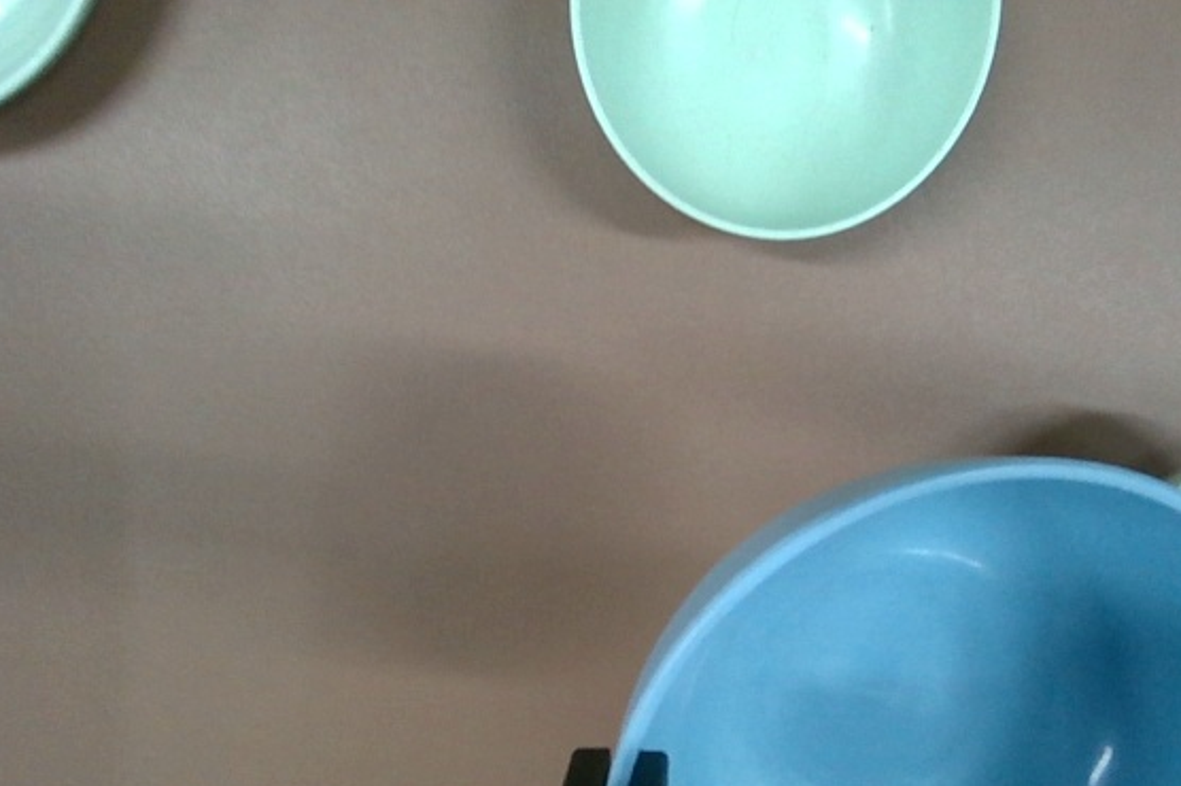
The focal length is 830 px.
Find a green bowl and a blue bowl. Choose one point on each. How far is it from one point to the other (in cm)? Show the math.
Green bowl: at (778, 115), depth ≈ 30.5 cm
Blue bowl: at (1014, 689), depth ≈ 18.5 cm
Difference in the image plane ≈ 19.2 cm
Depth difference = 30.5 - 18.5 = 12.0 cm
Distance = √(difference in the image plane² + depth difference²) = √(19.2² + 12.0²) = 22.6 cm
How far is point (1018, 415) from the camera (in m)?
0.353
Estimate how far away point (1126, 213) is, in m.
0.331
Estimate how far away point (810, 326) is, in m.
0.337
